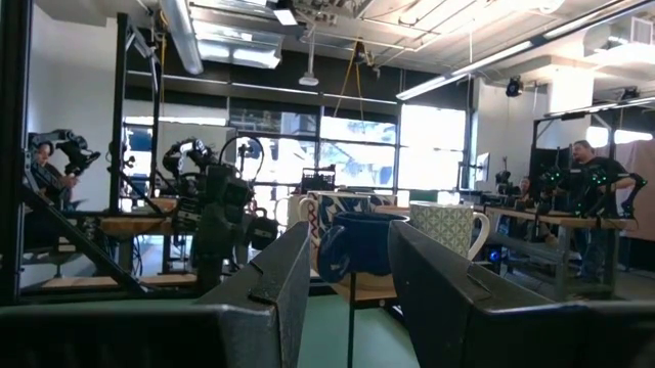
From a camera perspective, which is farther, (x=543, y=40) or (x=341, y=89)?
(x=341, y=89)

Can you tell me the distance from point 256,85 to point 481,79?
3126 millimetres

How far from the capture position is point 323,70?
4.54 m

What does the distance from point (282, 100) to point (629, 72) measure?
4.44m

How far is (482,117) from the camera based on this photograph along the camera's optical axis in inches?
183.39

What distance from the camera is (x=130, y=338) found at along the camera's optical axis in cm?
3.3

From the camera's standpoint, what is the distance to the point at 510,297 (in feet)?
0.20

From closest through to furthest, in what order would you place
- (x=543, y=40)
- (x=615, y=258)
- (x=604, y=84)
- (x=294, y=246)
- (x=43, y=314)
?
(x=43, y=314) < (x=294, y=246) < (x=615, y=258) < (x=543, y=40) < (x=604, y=84)

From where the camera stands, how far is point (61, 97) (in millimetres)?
3050

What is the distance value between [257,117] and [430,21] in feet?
7.74

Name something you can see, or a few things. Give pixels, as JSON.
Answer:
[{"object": "white mug", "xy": [449, 227]}]

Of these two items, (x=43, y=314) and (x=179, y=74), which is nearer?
(x=43, y=314)

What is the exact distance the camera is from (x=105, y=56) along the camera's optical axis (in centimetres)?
329.1

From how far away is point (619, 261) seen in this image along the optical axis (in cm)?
305.1

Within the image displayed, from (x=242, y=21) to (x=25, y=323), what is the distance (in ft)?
13.55

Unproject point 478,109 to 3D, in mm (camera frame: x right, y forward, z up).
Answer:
(2128, 4660, 1067)

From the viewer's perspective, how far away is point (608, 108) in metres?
3.69

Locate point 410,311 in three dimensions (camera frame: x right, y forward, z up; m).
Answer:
(0.022, 0.087, -0.033)
